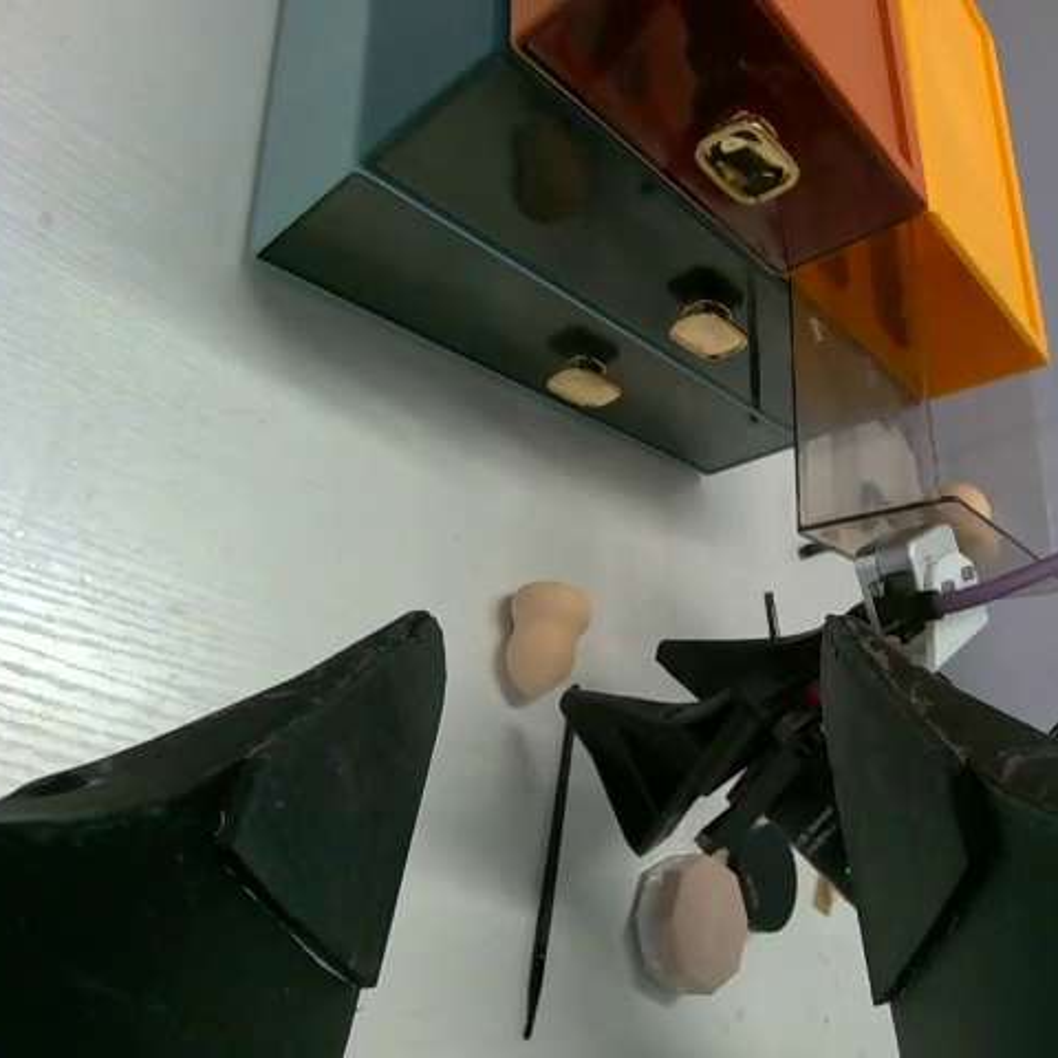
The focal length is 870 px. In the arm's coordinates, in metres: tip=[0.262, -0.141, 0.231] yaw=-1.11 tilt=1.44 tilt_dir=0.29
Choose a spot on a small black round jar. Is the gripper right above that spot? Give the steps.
Small black round jar: at (770, 884)
Spot straight below the gripper: (81, 779)
Offset right in the image ≈ 0.357 m
Offset up in the image ≈ -0.007 m
Image right, in the arm's axes = (cos(yaw), sin(yaw)) = (cos(-1.11), sin(-1.11)) = (0.445, -0.896)
Image up, in the arm's axes = (-sin(yaw), cos(yaw)) = (0.896, 0.445)
Move = offset right * image right + offset up * image up = 0.357 * (0.445, -0.896) + (-0.007) * (0.896, 0.445) = (0.153, -0.323) m
New position = tip + move = (0.262, -0.141) + (0.153, -0.323) = (0.415, -0.464) m
Length of the move = sqrt(0.153^2 + (-0.323)^2) = 0.357 m
Lined up (within 0.02 m)? 0.357 >= 0.02, so no
